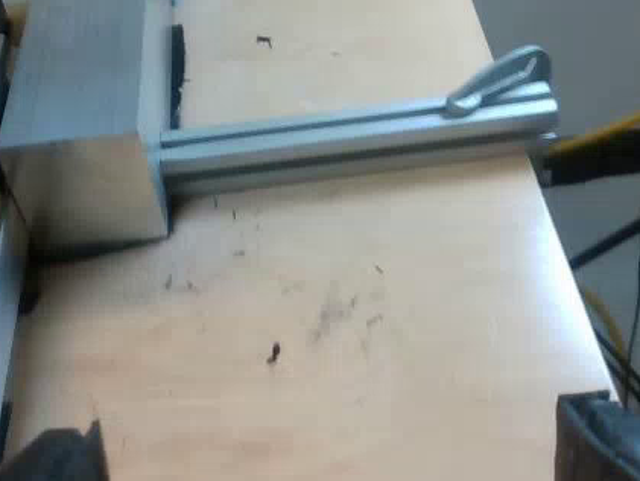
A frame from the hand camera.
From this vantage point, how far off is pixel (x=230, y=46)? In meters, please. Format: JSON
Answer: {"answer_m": 0.704}
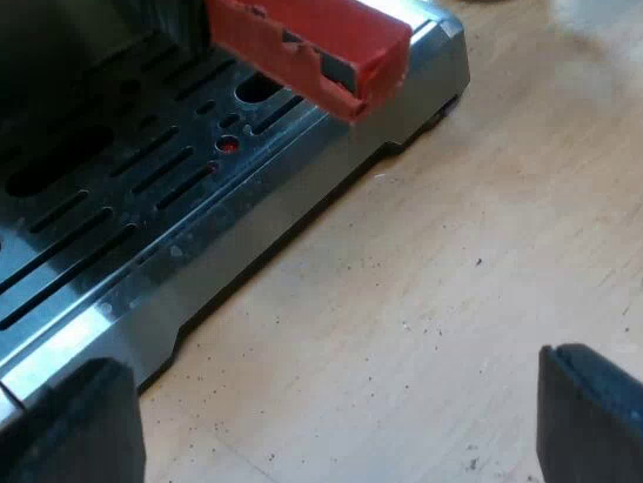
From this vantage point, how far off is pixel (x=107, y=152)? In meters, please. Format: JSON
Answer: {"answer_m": 0.330}
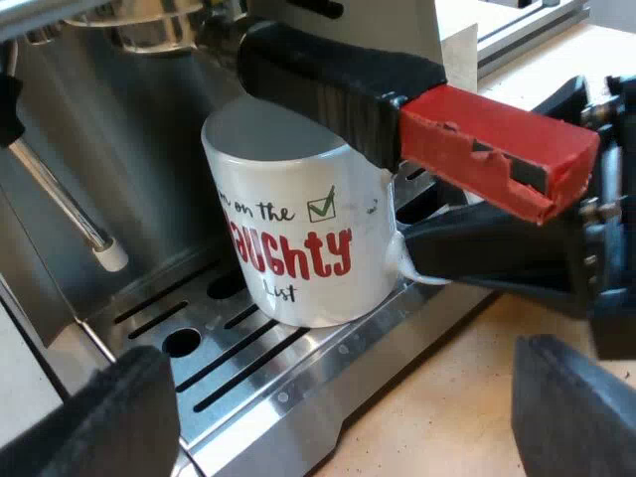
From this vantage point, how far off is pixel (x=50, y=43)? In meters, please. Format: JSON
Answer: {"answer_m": 0.255}
